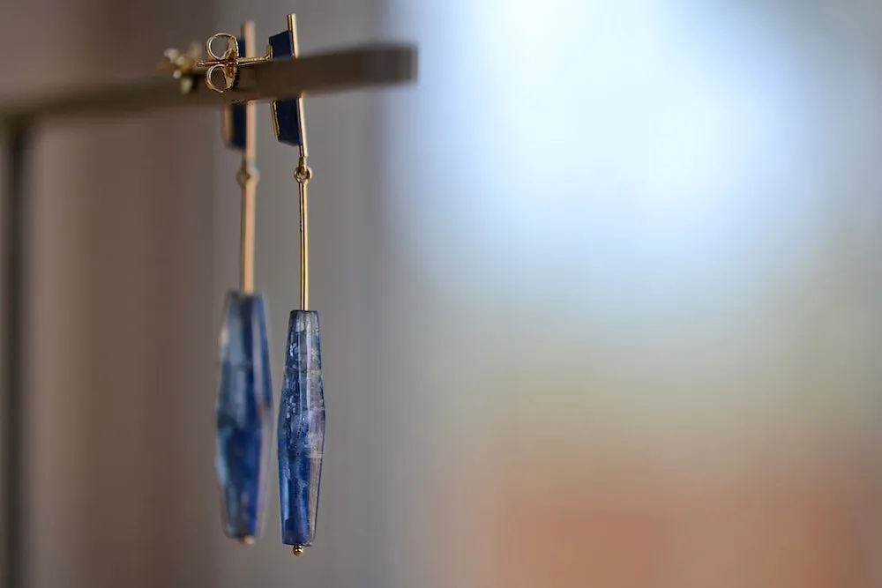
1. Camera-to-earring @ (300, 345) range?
6.6 in
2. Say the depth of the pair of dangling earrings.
6.3 in
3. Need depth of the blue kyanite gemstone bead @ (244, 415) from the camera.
6.2 in
